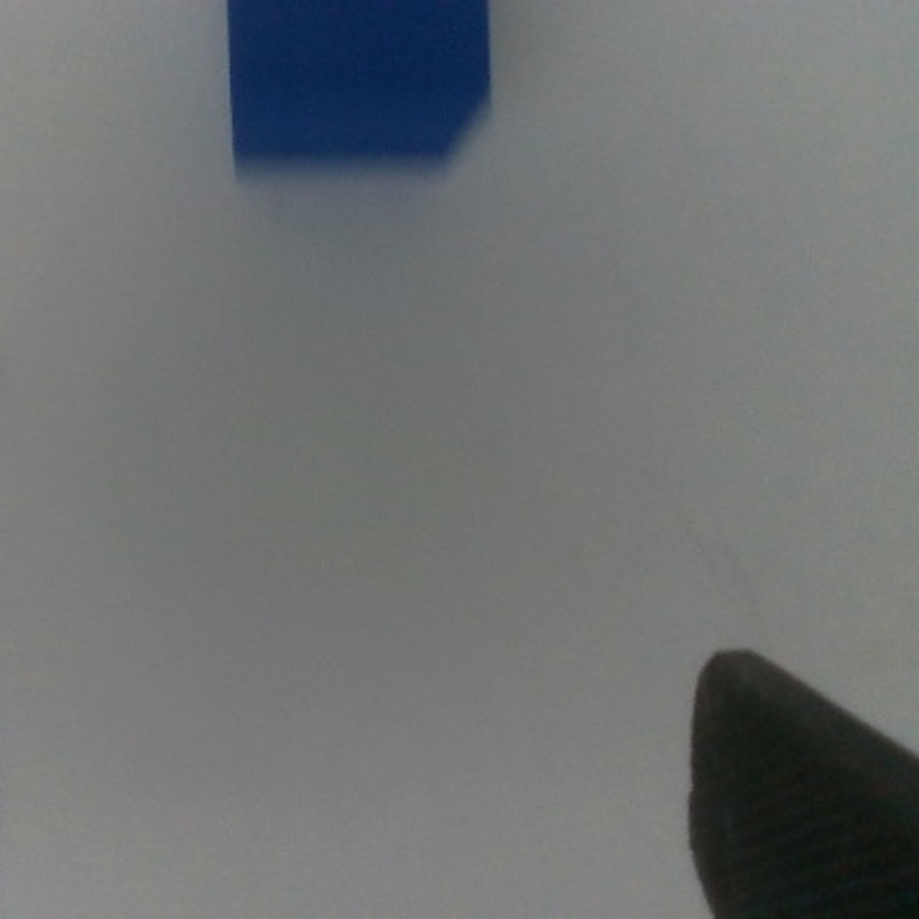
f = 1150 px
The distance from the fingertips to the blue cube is 5 in.
